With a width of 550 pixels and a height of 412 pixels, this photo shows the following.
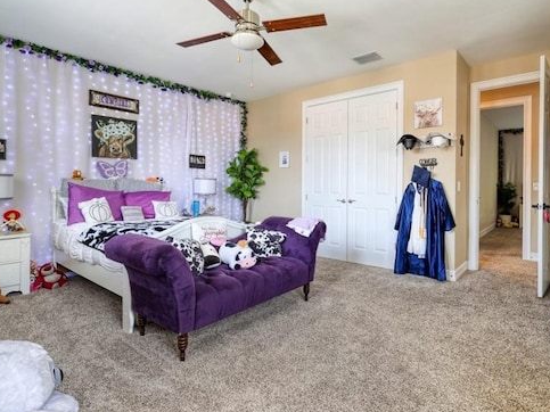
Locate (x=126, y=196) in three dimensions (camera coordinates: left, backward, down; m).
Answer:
(1.88, -4.38, -0.14)

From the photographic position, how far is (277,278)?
8.85 feet

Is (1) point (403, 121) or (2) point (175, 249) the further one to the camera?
(1) point (403, 121)

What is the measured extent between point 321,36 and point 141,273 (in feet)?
9.21

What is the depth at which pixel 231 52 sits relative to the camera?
12.5ft

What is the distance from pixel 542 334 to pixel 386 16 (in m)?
2.97

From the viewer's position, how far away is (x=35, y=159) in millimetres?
4033

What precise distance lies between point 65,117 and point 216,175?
7.47 feet

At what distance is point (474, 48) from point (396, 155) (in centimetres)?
149

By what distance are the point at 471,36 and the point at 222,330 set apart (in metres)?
3.75

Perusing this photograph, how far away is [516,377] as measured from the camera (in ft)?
5.87

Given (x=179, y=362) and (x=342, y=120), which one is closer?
(x=179, y=362)

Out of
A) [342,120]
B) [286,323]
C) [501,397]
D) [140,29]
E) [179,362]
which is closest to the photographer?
[501,397]

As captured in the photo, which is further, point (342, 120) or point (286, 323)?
point (342, 120)

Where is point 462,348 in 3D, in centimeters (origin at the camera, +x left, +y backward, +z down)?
(-131, -213, 99)

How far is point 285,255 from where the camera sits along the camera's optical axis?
3.12 metres

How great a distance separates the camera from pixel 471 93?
3929 millimetres

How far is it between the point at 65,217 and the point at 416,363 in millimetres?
4105

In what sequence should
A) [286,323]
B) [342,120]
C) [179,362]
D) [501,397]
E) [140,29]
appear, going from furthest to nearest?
[342,120]
[140,29]
[286,323]
[179,362]
[501,397]

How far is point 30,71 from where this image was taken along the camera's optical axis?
3931 mm

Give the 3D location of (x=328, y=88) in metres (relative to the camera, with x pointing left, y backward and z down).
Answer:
(-0.84, -4.77, -1.82)

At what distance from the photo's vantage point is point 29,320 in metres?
2.96

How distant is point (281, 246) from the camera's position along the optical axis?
3.13m
